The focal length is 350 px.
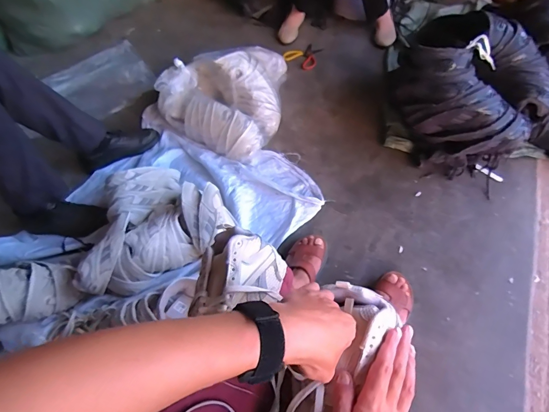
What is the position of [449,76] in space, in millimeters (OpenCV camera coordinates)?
(460, -340, 913)

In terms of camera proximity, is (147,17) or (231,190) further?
(147,17)

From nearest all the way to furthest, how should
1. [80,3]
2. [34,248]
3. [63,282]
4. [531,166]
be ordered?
1. [63,282]
2. [34,248]
3. [531,166]
4. [80,3]

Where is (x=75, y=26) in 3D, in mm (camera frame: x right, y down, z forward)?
(-775, -701, 1353)

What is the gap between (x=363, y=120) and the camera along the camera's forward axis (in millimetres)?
1266

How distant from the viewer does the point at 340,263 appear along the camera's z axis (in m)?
0.98

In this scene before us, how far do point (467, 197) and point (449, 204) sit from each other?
0.208 feet

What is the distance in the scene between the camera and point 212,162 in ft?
3.72

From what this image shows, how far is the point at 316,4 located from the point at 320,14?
4.4cm

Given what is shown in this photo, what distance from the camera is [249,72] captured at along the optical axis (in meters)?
1.13

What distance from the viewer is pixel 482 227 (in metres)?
1.01

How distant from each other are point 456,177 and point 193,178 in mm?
837

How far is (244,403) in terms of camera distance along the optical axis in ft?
1.35

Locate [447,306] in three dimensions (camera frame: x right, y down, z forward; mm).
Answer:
(446, 259, 896)

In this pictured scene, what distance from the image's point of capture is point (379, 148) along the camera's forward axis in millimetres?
1190

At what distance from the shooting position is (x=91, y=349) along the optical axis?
0.763 ft

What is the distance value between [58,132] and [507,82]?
124.6 cm

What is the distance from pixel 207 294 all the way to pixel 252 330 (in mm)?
196

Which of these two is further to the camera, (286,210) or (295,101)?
(295,101)

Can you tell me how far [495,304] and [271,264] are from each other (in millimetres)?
727

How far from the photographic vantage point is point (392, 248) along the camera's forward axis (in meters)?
1.00

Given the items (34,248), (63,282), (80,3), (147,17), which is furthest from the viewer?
(147,17)
